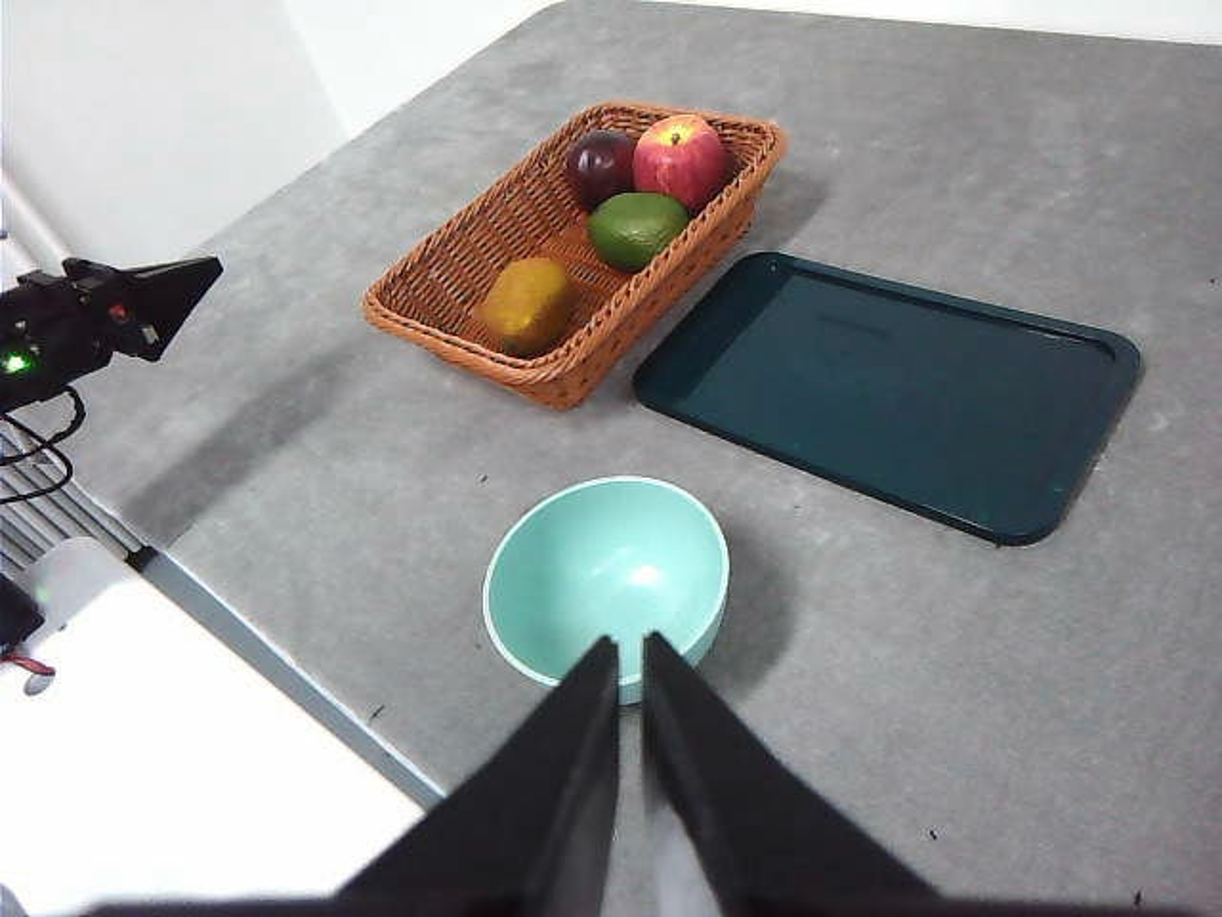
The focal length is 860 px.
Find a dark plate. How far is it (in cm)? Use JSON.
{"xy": [965, 411], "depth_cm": 49.0}
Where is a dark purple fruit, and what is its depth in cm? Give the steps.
Location: (600, 157)
Endpoints: (569, 182), (634, 148)
Span in the image = √((634 - 569)² + (182 - 148)²) = 73 px
Actual span ≈ 5.6 cm
Distance = focal length × actual span / span in the image = 860 × 5.6 / 73 = 66.0 cm
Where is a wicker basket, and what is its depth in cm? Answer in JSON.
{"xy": [527, 214], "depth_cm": 67.8}
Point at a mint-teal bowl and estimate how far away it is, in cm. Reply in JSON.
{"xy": [621, 558], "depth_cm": 45.5}
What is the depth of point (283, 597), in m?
0.520
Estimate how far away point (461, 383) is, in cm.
61.7
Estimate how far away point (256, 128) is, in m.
1.449
